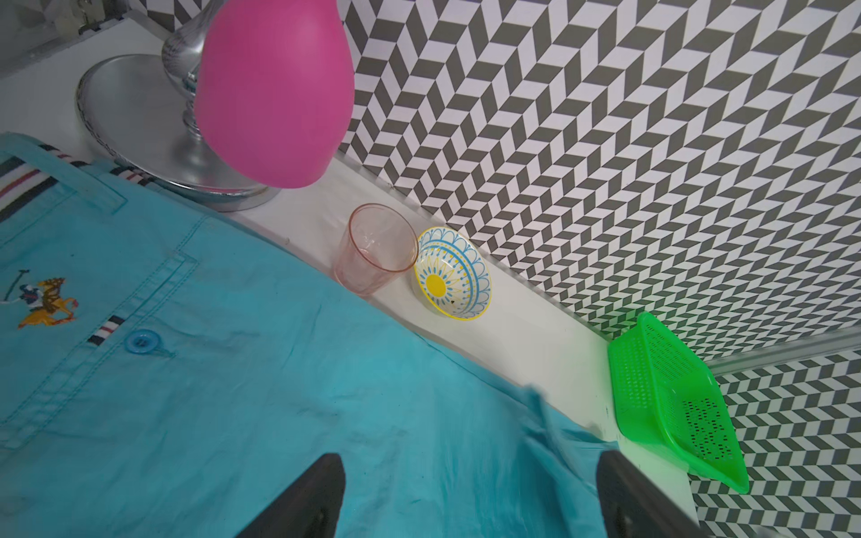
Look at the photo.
Pulling the pink tumbler to centre it in the picture: is the trailing edge its left or right side?
left
Hit the pink tumbler from its left side, as seen in the image: would it move toward the picture's middle?
yes
